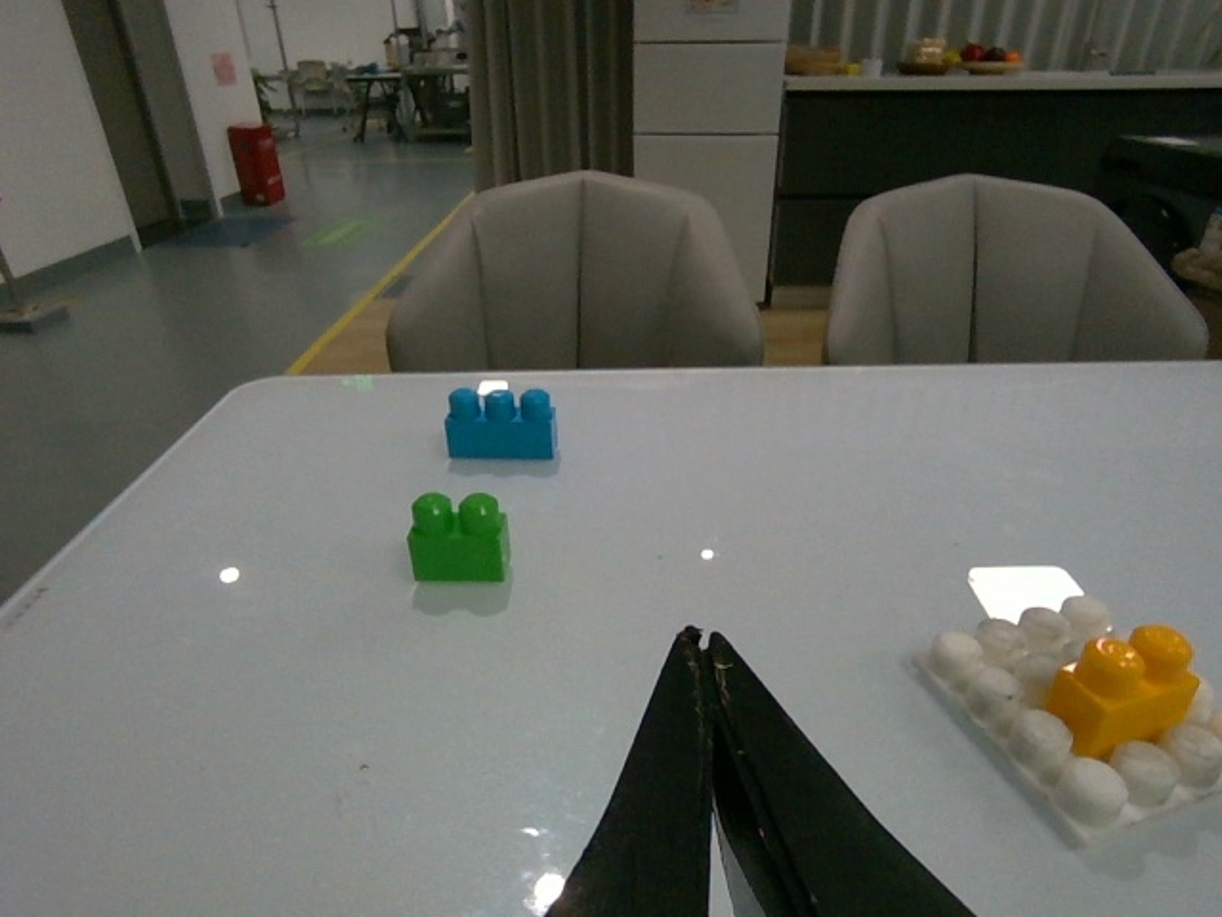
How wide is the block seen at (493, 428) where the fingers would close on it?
It measures about 6.1cm.

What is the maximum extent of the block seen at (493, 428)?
10.1cm.

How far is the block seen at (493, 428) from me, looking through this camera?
Depth: 68.6cm.

